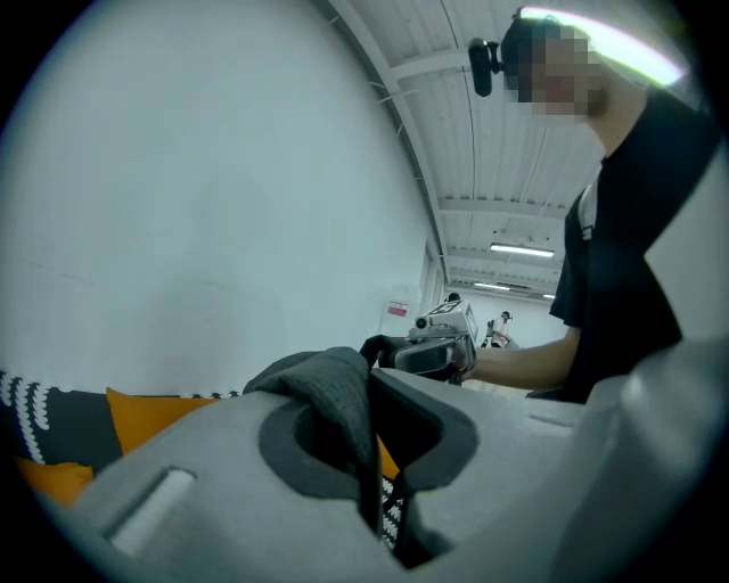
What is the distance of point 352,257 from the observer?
41.84 inches

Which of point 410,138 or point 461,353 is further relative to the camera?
point 410,138

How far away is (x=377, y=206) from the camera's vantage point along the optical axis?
1.256 meters

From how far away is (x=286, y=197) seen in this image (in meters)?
0.610

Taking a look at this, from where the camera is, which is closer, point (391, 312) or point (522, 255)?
point (391, 312)

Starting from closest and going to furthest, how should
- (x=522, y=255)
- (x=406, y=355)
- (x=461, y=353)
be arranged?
(x=406, y=355) → (x=461, y=353) → (x=522, y=255)

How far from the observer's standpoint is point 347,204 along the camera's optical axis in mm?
947

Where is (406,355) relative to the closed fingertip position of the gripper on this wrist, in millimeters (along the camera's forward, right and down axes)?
(62, 35, 16)

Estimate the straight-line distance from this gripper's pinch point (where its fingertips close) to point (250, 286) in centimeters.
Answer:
60.2

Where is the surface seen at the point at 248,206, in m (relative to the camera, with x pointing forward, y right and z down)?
(0.489, -0.397, -0.286)

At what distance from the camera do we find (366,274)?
1.231 metres

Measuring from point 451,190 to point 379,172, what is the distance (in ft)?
5.348

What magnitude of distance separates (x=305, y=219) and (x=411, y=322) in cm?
107.9

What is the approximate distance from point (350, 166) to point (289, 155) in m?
0.443

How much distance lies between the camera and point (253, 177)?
475 millimetres

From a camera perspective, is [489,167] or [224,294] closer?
[224,294]

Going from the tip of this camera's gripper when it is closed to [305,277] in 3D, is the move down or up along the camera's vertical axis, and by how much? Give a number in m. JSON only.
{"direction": "up", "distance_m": 0.113}

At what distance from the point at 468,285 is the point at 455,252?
1.593 m

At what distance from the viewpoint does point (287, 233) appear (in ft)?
2.126

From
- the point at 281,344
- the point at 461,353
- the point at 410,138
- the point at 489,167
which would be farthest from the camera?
the point at 489,167

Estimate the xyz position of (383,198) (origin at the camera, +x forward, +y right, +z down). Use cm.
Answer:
(131.4, 14.9, -75.5)

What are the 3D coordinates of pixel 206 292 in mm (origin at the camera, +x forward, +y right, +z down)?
(413, -480, 6)

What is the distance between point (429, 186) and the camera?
6.524ft

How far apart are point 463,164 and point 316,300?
232.2 cm

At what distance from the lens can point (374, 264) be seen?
1.318 m

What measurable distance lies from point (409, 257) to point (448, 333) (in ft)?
6.357

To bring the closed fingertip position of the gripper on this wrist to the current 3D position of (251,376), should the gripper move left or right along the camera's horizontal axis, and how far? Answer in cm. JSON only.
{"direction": "left", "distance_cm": 45.2}
